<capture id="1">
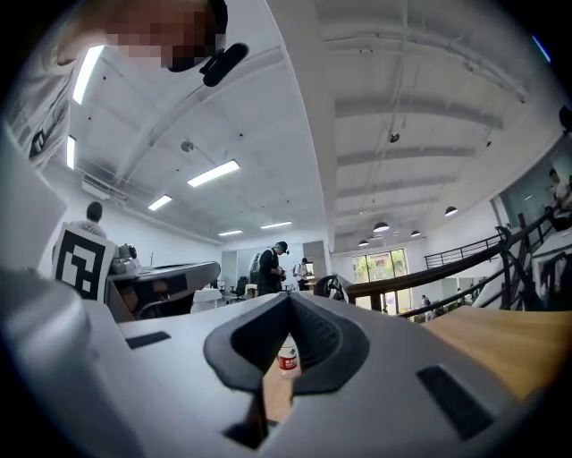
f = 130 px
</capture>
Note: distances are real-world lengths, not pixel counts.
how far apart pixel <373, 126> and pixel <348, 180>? roughly 178 cm
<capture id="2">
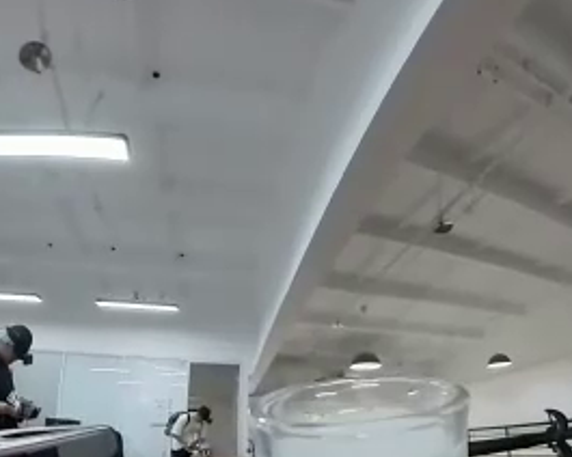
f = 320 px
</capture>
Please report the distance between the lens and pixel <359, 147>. roughly 129 cm
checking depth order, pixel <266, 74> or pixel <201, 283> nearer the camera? pixel <266, 74>
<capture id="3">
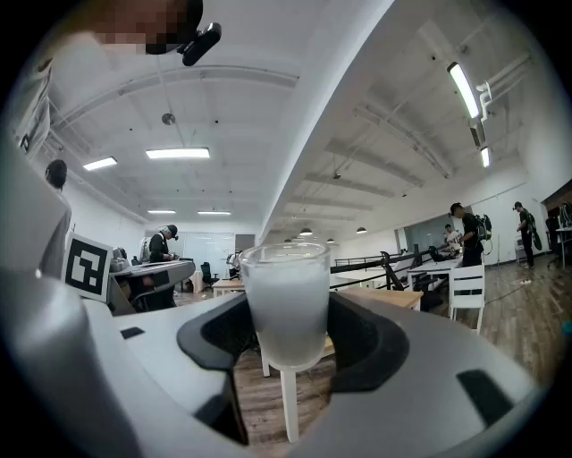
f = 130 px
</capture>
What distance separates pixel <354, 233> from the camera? roughly 732 cm
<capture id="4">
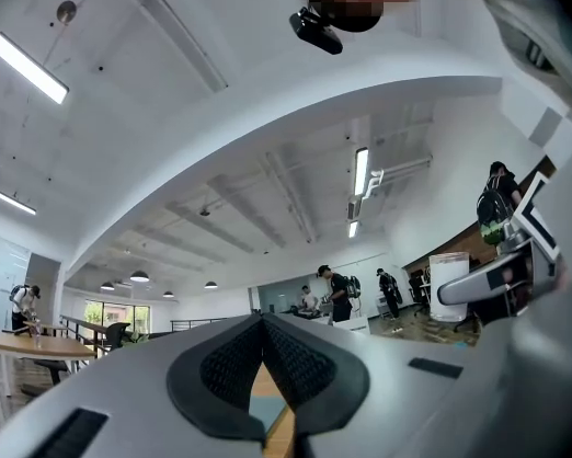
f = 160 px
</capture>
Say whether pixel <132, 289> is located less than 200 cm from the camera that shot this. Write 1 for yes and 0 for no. 0
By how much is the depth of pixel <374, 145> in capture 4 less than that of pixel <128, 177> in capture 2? 146 cm
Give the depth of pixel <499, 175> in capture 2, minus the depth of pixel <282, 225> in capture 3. -426 cm
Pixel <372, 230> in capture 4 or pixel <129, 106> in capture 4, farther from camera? pixel <372, 230> in capture 4
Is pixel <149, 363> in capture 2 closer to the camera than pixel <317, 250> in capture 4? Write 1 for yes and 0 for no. 1
